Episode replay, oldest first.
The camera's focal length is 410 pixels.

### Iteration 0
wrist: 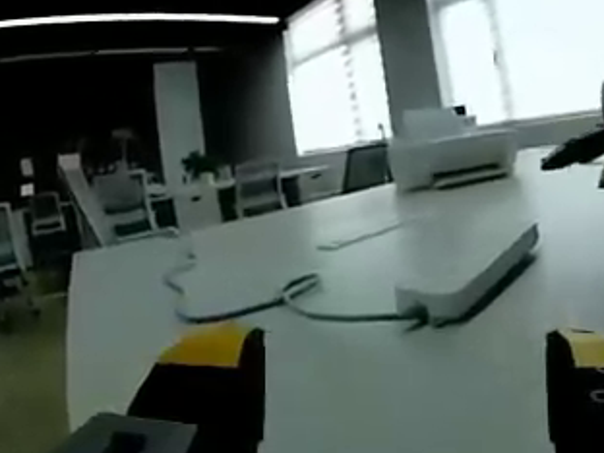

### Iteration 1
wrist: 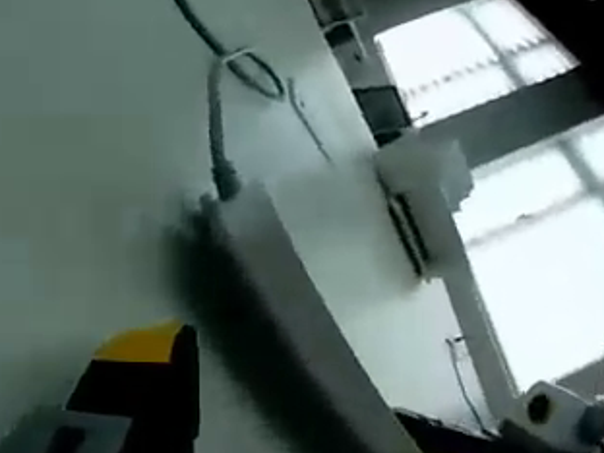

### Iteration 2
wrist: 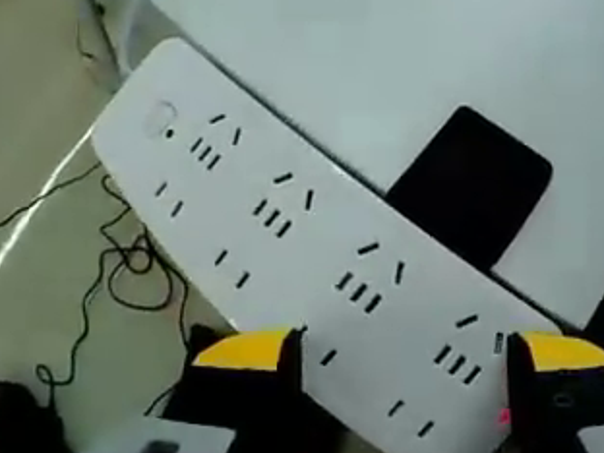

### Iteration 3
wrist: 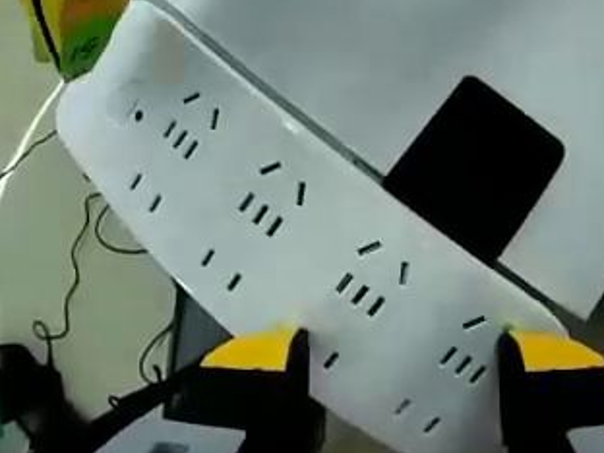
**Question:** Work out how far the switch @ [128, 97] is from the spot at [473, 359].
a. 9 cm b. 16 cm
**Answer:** b

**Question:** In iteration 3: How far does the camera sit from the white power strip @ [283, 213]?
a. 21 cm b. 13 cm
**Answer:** b

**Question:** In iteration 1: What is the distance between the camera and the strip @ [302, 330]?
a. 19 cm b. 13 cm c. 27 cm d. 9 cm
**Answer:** a

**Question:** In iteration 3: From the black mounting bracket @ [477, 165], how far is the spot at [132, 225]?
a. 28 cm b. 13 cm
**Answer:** b

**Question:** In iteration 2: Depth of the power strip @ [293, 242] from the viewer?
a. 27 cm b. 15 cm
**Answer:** b

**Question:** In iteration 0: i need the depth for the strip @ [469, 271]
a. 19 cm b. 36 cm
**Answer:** b

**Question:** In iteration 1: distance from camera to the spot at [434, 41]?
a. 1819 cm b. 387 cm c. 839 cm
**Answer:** b

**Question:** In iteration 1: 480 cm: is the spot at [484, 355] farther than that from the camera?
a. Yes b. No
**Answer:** b

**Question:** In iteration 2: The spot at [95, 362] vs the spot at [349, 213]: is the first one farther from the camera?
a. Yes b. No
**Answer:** a

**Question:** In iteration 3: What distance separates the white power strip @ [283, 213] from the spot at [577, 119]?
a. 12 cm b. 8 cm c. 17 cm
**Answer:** a

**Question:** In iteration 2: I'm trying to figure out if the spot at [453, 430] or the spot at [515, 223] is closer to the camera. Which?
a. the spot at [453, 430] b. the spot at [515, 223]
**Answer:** a

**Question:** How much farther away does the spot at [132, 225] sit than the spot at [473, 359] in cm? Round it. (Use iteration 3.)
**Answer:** 3 cm

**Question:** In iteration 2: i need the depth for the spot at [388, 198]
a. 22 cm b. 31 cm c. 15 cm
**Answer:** c

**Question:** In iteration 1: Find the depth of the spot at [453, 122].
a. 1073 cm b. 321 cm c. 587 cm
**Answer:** b

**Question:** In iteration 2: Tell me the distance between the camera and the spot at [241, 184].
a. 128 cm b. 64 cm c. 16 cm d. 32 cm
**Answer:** c

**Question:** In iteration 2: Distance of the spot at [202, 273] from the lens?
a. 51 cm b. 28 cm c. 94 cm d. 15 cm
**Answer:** d

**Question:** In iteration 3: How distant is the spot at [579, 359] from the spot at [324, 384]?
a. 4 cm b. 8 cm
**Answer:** b

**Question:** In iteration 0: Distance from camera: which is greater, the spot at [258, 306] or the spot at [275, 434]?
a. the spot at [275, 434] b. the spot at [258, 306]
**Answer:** b

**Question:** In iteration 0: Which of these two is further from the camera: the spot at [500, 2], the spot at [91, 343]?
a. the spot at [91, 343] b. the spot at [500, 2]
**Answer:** b

